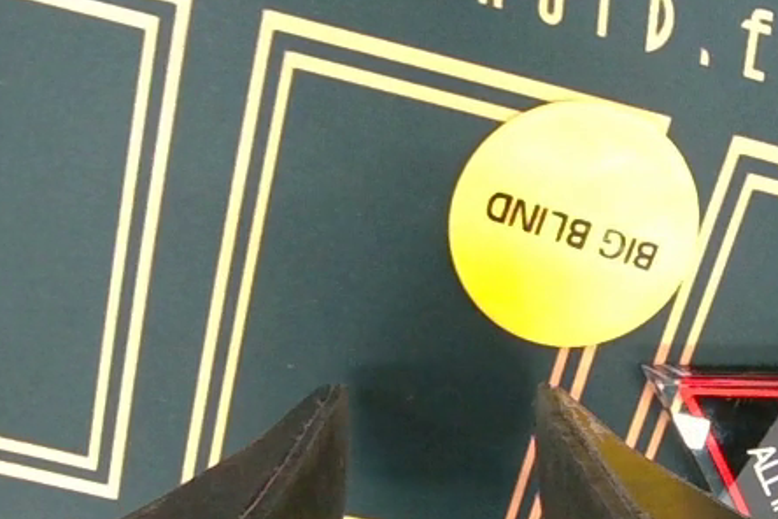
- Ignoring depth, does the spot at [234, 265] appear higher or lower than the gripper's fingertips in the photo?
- higher
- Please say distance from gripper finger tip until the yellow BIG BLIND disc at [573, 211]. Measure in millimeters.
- 52 mm
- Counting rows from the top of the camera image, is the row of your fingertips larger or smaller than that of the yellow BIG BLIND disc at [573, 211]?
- larger
